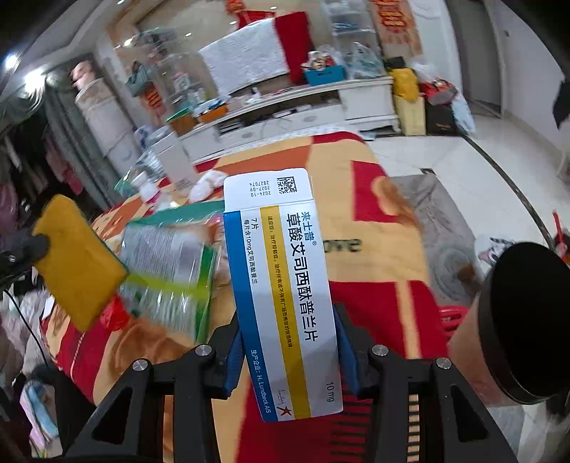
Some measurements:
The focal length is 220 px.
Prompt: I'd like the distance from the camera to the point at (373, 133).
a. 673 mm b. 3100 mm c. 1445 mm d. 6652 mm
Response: c.

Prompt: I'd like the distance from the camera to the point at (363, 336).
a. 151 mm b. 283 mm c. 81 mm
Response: c.

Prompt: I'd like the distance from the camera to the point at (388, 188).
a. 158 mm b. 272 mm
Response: b.

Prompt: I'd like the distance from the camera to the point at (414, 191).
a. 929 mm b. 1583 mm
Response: a.

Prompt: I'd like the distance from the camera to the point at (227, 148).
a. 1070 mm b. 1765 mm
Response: b.

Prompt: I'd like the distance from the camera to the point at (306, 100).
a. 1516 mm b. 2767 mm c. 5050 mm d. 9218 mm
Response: a.

